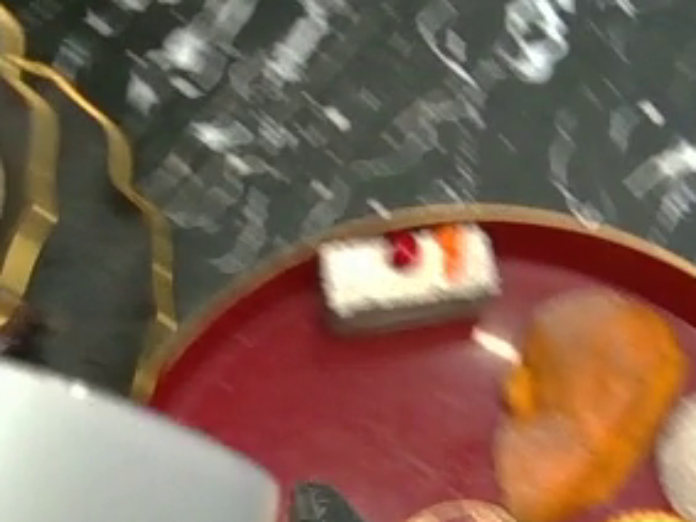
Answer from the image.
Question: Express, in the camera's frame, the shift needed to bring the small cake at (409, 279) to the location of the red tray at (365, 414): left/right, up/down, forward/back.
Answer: Left by 1.3 cm / down by 5.2 cm / forward by 2.6 cm.

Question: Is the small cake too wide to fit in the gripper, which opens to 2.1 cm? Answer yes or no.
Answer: Yes.

